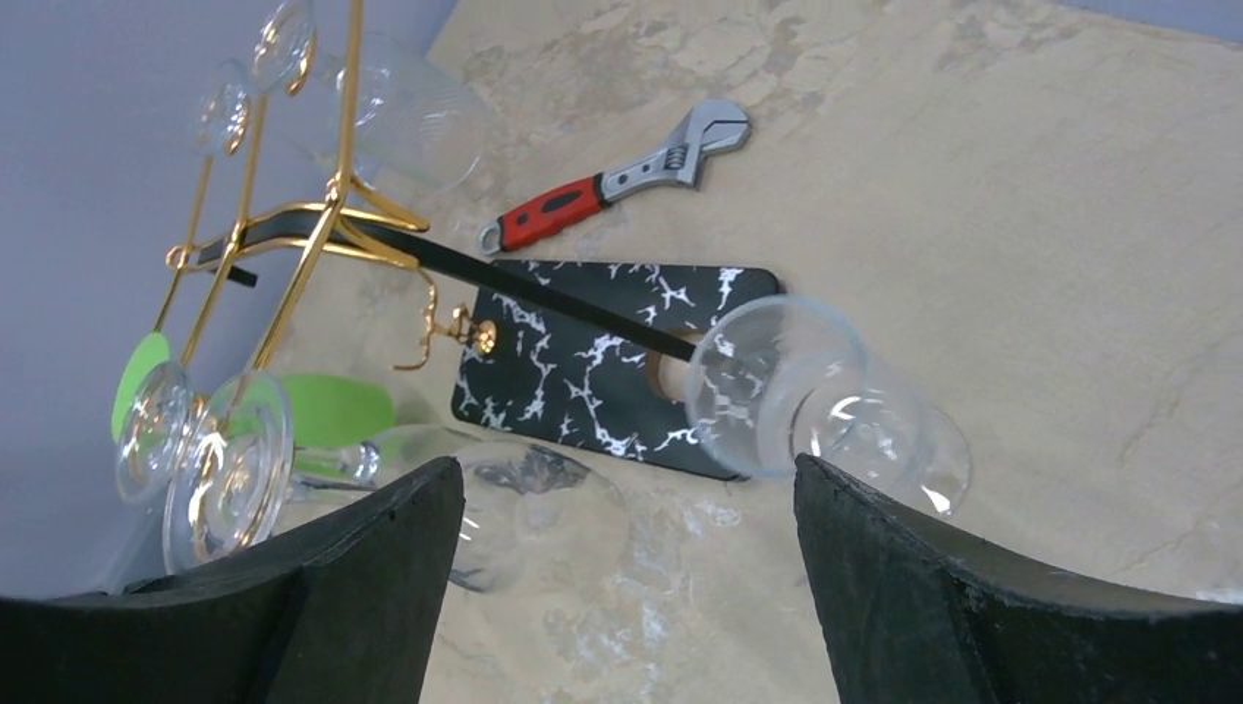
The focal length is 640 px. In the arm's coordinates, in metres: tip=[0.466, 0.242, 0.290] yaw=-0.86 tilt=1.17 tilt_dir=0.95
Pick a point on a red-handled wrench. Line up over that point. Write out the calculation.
Red-handled wrench: pixel (714, 128)
Where the gripper would land: (859, 520)
Gap right in the image ≈ -0.069 m
Gap up in the image ≈ 0.281 m
Image right, in the arm's axes = (cos(yaw), sin(yaw)) = (cos(-0.86), sin(-0.86)) = (0.652, -0.758)
Image up, in the arm's axes = (-sin(yaw), cos(yaw)) = (0.758, 0.652)
Move = gap right * image right + gap up * image up = -0.069 * (0.652, -0.758) + 0.281 * (0.758, 0.652) = (0.168, 0.236) m
Goal = tip + move = (0.466, 0.242) + (0.168, 0.236) = (0.634, 0.478) m
Length of the move = sqrt(0.168^2 + 0.236^2) = 0.290 m
Lined up before the move (within 0.02 m)? 0.290 >= 0.02, so no
